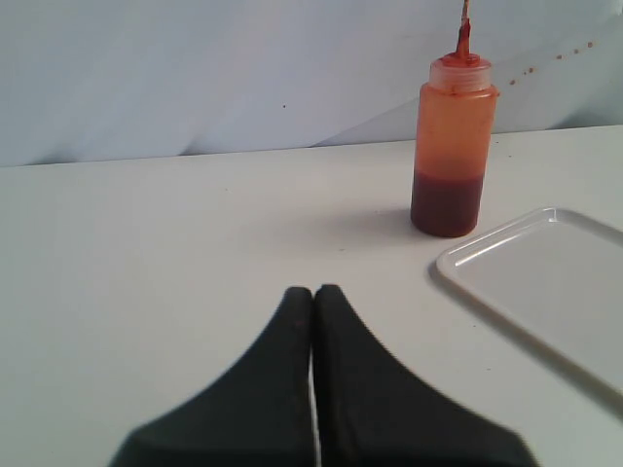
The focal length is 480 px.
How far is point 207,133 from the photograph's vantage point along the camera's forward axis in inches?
26.68

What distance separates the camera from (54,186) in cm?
61.7

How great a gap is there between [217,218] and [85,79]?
265mm

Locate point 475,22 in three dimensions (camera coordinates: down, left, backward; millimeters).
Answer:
(-251, -220, -642)

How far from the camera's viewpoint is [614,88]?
2.396ft

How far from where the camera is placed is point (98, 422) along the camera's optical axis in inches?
12.45

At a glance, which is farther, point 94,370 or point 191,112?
point 191,112

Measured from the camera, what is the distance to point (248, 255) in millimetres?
471

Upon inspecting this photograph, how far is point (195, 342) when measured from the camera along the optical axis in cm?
37.2

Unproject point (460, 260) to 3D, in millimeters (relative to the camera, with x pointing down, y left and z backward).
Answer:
(46, -142, -452)

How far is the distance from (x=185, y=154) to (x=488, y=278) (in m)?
0.451

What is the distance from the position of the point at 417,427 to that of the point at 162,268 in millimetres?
428

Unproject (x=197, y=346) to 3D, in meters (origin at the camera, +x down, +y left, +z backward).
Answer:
(0.104, 0.086, -0.369)

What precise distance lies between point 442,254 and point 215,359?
23.1 centimetres

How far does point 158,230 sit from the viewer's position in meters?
0.518

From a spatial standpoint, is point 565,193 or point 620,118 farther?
point 620,118

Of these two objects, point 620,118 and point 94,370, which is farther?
point 620,118

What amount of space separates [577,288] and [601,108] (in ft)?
1.505

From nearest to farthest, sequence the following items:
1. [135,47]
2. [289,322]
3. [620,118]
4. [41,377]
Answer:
[289,322]
[41,377]
[135,47]
[620,118]

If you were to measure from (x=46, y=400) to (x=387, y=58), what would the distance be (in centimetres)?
54.5

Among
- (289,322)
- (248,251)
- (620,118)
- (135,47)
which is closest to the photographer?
(289,322)

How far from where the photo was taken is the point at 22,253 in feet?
1.603

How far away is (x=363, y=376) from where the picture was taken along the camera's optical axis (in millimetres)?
74
